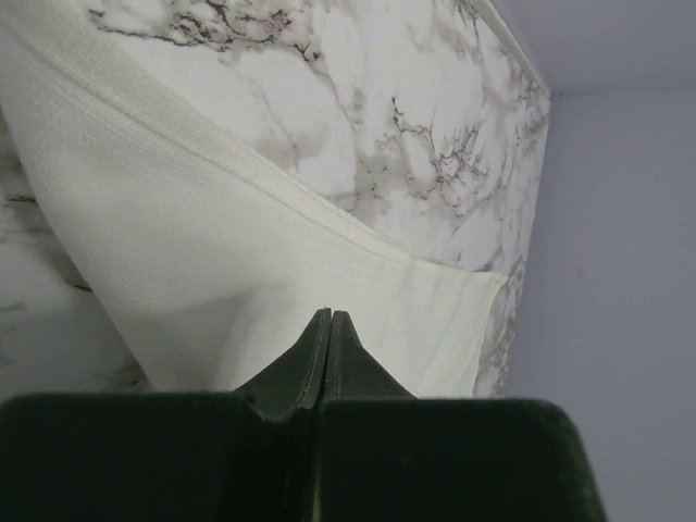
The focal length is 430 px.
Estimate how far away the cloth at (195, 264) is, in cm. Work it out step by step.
Physical size ≈ 7.3 cm
Edge pixels: (137, 359), (262, 157)
Size in the image = √((262 - 137)² + (359 - 157)²) = 238 px
Depth = focal length × physical size / size in the image = 430 × 7.3 / 238 = 13.2 cm
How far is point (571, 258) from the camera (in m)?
0.637
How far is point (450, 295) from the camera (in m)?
0.342
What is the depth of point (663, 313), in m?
0.586
